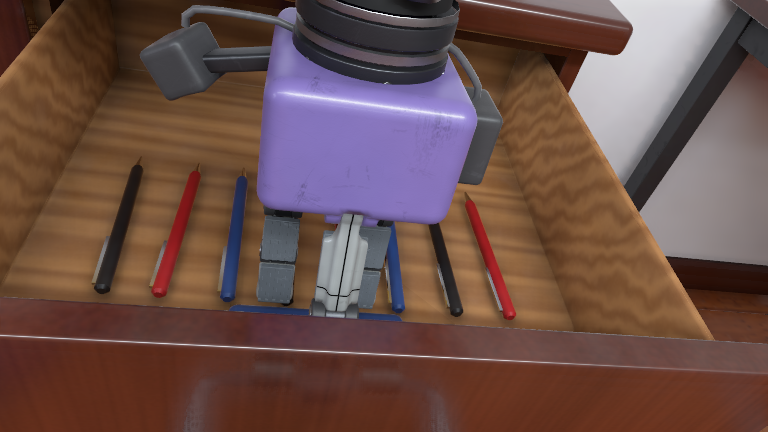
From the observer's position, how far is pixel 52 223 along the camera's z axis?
0.40 meters

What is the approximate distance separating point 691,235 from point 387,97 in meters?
1.40

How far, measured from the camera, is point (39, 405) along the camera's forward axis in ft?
0.73

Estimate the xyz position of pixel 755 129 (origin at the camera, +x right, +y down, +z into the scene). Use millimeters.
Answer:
(771, -179, 1162)

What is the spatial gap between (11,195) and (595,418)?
0.37 m

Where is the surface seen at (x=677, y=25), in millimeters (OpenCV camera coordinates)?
(518, -336, 988)

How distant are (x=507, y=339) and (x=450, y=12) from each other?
0.14 metres

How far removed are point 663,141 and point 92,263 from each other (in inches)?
40.52

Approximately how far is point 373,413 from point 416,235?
0.753 ft

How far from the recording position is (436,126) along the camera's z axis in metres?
0.20

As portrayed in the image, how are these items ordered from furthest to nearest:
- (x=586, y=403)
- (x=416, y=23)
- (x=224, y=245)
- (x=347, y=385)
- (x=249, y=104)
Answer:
(x=249, y=104), (x=224, y=245), (x=586, y=403), (x=347, y=385), (x=416, y=23)

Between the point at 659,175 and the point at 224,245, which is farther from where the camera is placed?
the point at 659,175

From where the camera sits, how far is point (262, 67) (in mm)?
235

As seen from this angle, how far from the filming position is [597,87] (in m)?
1.06

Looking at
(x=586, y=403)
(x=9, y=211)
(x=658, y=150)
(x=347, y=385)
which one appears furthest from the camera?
(x=658, y=150)

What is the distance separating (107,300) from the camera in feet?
1.18

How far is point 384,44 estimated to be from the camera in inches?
7.77

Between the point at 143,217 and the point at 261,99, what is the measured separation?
7.75 inches

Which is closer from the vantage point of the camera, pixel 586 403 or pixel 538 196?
pixel 586 403

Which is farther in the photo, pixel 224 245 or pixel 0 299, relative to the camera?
pixel 224 245

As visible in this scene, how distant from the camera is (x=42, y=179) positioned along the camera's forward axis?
1.312 feet

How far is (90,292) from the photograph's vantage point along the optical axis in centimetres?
36.2

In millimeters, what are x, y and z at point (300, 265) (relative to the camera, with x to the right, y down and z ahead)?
(-62, 37, 415)
